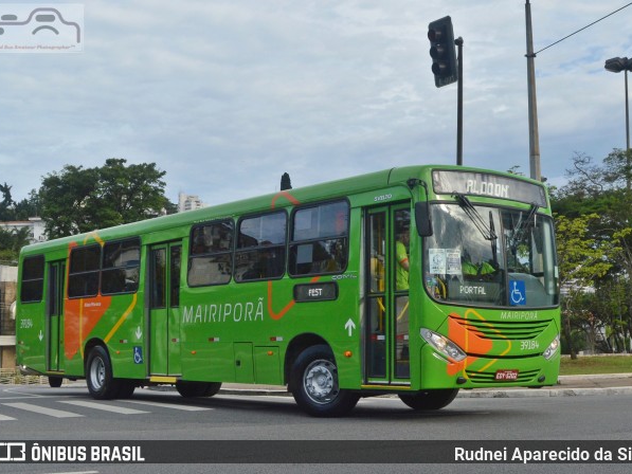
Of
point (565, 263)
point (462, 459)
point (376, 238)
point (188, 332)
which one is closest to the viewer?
point (462, 459)

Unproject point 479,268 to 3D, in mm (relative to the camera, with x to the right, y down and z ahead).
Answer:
(2146, 411, 12485)

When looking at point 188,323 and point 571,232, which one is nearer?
point 188,323

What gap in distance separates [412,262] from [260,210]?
3438 mm

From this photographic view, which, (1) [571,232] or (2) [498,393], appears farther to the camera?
(1) [571,232]

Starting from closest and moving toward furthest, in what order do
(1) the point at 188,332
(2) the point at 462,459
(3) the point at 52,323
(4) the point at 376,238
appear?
1. (2) the point at 462,459
2. (4) the point at 376,238
3. (1) the point at 188,332
4. (3) the point at 52,323

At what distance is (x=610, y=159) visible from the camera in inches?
1819

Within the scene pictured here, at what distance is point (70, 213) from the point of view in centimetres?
6719

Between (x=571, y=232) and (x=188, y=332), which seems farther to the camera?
(x=571, y=232)

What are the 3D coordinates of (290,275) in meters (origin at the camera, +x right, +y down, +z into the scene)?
(-0.38, 0.58, 14.17)

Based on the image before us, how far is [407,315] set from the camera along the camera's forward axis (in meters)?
12.4

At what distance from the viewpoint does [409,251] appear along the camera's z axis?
12413 millimetres

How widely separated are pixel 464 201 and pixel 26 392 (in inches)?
619

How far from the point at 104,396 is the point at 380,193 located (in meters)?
8.62

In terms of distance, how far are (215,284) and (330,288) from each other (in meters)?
3.02

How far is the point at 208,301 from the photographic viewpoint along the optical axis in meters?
16.0

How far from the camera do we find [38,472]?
850 cm

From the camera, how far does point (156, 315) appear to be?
17.5 metres

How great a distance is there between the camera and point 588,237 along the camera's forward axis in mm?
42974

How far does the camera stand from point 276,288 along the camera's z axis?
14.4 m

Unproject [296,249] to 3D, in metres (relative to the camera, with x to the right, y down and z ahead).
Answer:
(-0.28, 0.18, 14.08)

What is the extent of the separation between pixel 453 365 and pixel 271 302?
3482 millimetres

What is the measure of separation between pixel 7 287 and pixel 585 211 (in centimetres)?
4034
